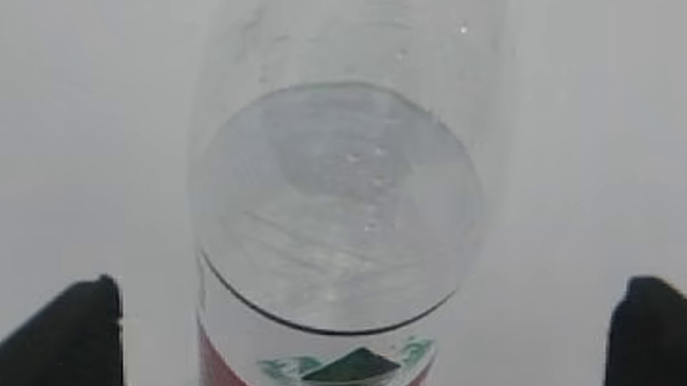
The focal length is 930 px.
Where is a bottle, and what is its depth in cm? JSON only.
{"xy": [347, 135], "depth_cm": 16.2}
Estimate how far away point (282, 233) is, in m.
0.174
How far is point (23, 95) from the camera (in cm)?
37.3
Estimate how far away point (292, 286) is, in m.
0.182
